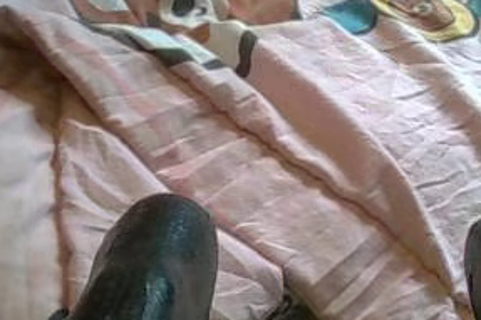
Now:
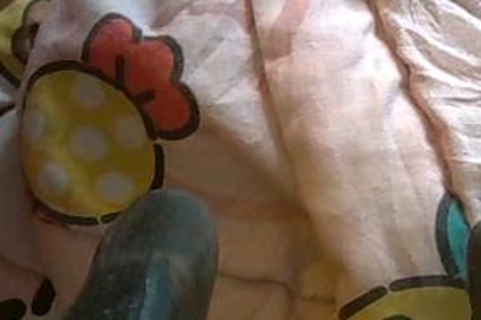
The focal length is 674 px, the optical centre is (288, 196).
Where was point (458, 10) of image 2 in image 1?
[126, 154]
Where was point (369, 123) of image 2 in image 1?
[3, 237]
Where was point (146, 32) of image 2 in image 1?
out of view
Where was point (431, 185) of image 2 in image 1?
[46, 300]
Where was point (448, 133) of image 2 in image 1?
[76, 256]
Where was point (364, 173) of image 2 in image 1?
out of view
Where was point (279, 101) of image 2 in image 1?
out of view
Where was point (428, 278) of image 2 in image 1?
out of view
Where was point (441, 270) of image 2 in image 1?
out of view
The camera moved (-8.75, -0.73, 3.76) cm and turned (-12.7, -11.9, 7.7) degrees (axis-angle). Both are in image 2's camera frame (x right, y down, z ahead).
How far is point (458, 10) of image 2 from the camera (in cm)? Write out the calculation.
In image 1: (126, 154)
Lens distortion: small
Corrected for the turn = (126, 154) rotated by (12.7, 11.9, -7.7) degrees = (252, 16)
Shift in x = 252 - 458 = -206 px
Pixels from centre = 252 - 288 = -36 px
Depth = (focal length · move right - pixels from centre · move ahead) / shift = (674 · (-8.75) - (-36) · 3.76) / (-206) = (-5897.5 - (-135.36)) / (-206) = -5762.14 / (-206) = 28.0 cm
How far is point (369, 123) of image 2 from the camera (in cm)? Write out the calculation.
In image 1: (3, 237)
Lens distortion: small
Corrected for the turn = (3, 237) rotated by (12.7, 11.9, -7.7) degrees = (153, 116)
Shift in x = 153 - 369 = -216 px
Pixels from centre = 153 - 288 = -135 px
Depth = (focal length · move right - pixels from centre · move ahead) / shift = (674 · (-8.75) - (-135) · 3.76) / (-216) = (-5897.5 - (-507.6)) / (-216) = -5389.9 / (-216) = 25.0 cm
